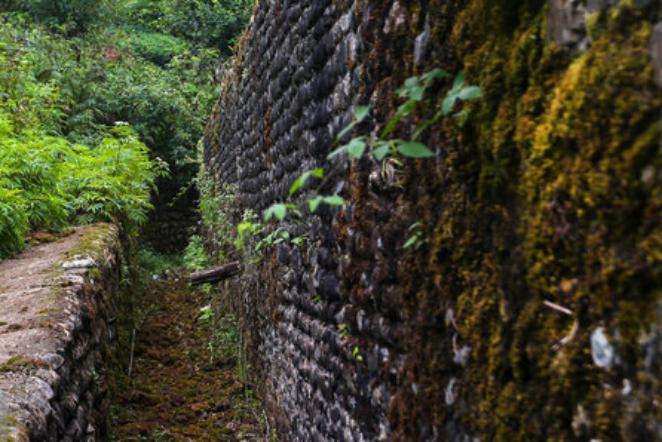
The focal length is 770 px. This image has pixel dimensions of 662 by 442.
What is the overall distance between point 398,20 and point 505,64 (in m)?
0.88

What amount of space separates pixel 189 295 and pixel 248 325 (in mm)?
3604

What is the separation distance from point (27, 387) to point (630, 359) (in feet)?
9.14

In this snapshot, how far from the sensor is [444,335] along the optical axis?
7.39 feet

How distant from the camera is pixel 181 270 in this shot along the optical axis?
35.1 ft

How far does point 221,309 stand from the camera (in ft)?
24.3

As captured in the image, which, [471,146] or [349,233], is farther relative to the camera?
[349,233]

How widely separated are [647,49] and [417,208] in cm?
117

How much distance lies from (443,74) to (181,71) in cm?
1257

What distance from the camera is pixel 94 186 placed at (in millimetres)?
7598

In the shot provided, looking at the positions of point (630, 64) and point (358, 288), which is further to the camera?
point (358, 288)

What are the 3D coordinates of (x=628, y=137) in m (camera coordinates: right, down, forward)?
(0.50, -0.15, 1.38)

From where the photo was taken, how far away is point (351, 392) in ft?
11.0

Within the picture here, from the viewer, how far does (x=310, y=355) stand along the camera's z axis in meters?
4.15

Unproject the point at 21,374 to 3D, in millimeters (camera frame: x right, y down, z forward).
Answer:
(-1459, 724, 3494)

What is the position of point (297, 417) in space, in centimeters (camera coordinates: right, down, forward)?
(-21, 113, 449)

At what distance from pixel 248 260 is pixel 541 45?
14.5 feet

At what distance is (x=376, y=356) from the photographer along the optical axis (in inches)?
117

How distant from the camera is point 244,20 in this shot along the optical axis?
16.1 m

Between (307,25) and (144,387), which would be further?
(144,387)

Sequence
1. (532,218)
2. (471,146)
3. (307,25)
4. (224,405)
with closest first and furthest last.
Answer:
(532,218), (471,146), (307,25), (224,405)

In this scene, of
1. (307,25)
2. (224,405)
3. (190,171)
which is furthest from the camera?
(190,171)

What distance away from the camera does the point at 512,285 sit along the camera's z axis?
5.96 ft
